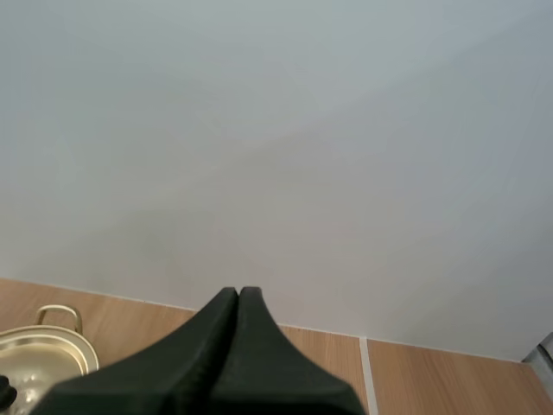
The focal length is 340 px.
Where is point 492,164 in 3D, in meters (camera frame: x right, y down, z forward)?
(0.220, -0.048, 0.342)

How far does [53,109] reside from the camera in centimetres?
35.3

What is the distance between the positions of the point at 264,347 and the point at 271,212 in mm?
332

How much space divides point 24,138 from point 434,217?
0.478 meters

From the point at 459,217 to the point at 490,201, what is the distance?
0.035 m

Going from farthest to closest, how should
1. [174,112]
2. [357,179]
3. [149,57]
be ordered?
[357,179] → [174,112] → [149,57]

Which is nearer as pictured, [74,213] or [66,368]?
[66,368]

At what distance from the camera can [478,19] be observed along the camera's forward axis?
26.9cm

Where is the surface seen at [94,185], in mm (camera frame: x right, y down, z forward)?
(-226, -31, 408)

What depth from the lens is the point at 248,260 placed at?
0.456 metres

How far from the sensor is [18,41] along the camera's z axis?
314mm

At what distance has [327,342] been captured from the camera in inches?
20.27

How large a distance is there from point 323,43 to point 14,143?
36.4cm

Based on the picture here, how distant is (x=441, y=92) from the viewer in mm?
305

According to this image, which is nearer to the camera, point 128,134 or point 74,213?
point 128,134

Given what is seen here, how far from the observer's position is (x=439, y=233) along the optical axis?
15.70 inches

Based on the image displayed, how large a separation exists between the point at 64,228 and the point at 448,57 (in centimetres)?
49.8

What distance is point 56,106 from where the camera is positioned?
35.1 centimetres

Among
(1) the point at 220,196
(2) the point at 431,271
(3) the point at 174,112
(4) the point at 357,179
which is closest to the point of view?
(3) the point at 174,112

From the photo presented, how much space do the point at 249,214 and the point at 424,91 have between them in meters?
0.230

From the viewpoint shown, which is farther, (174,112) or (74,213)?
(74,213)

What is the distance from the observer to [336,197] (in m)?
0.383

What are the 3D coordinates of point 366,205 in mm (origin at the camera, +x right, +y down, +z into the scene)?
(101, -7, 385)
